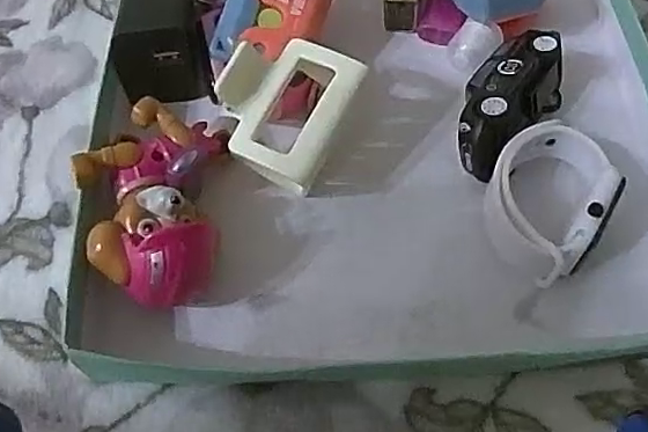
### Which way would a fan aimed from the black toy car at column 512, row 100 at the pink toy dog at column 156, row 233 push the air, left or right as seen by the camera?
left

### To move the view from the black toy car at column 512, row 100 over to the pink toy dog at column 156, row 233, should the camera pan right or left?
left

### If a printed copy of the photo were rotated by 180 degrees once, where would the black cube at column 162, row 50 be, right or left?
right

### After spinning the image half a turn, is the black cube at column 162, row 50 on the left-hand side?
no

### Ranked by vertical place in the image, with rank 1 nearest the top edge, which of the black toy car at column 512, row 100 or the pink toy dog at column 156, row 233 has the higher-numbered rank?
the pink toy dog

